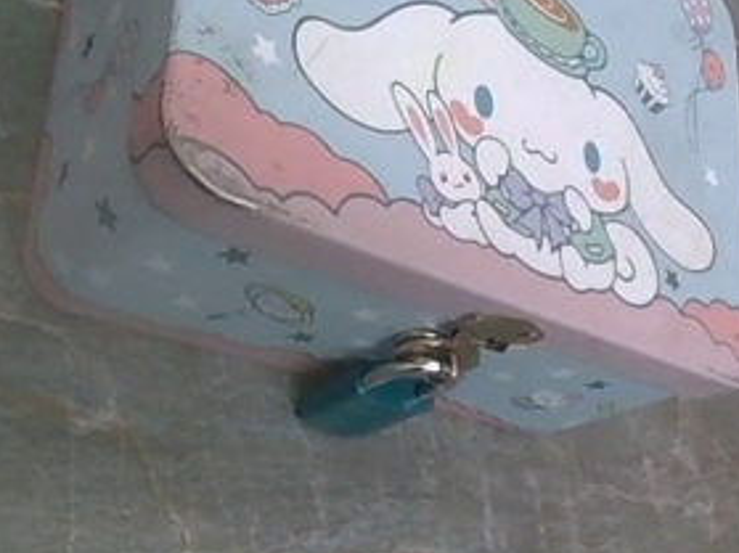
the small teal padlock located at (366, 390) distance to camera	25.0 cm
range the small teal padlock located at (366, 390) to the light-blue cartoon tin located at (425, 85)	7.4 cm
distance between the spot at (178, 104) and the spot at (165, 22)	1.7 cm
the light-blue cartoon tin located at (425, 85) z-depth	22.2 cm
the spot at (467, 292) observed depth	21.3 cm
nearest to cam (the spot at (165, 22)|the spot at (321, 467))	the spot at (165, 22)
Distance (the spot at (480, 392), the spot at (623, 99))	8.5 cm
